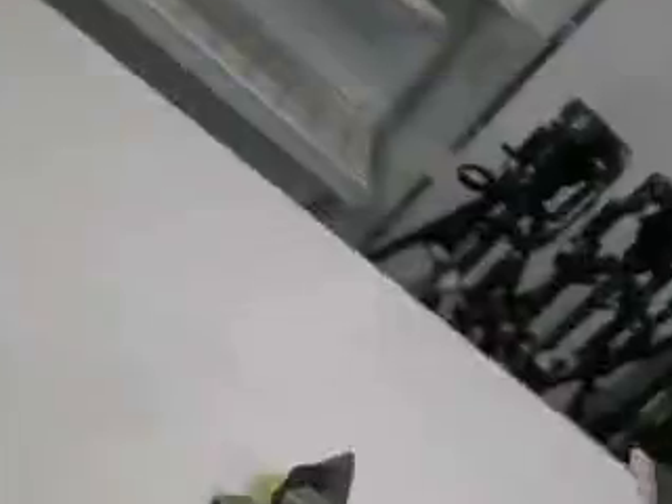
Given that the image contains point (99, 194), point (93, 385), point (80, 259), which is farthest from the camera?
point (99, 194)

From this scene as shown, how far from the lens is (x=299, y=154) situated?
1025 mm

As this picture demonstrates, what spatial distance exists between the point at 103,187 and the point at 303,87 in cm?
86.7

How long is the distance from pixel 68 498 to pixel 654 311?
1500 millimetres

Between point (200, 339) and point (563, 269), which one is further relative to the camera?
point (563, 269)

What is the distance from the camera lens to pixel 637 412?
1363mm

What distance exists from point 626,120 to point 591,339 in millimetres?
545

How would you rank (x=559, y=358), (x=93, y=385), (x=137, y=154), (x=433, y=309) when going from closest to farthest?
(x=93, y=385), (x=137, y=154), (x=433, y=309), (x=559, y=358)

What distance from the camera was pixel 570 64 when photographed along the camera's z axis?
1.532 m

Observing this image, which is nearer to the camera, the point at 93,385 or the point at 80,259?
the point at 93,385

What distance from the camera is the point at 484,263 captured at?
116.8 centimetres

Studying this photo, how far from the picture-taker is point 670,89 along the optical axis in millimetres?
1563

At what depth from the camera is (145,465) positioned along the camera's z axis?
0.289 m

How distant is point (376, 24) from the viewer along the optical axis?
134.5 cm

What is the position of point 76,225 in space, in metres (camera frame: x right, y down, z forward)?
(-0.130, -0.012, 0.385)

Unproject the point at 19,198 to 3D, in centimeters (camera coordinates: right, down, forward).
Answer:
(-15.0, -2.5, 37.0)

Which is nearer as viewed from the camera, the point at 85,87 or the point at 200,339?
the point at 200,339

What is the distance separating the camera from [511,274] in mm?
1111

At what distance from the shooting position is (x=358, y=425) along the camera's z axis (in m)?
0.419

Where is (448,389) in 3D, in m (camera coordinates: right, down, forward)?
(0.093, 0.113, 0.558)

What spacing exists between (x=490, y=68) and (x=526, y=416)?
59.0 centimetres

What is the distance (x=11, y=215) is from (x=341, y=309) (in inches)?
9.47

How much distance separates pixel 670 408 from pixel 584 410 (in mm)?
189
